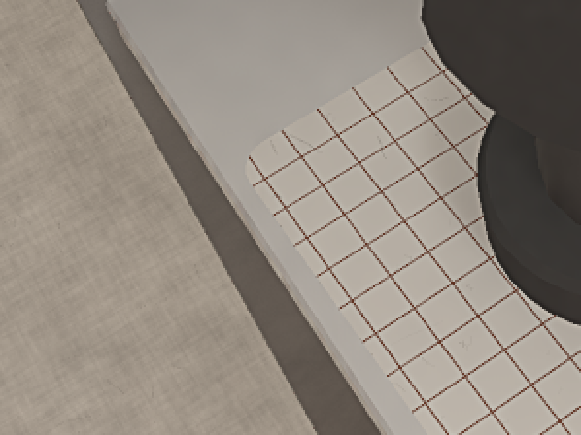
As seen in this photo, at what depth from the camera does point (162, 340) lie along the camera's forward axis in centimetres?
137.3

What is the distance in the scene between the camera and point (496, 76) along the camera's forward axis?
421 millimetres

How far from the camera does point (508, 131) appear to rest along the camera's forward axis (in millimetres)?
538

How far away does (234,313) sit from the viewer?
137.0 centimetres

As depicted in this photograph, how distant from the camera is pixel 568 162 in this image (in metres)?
0.47

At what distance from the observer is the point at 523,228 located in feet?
1.68
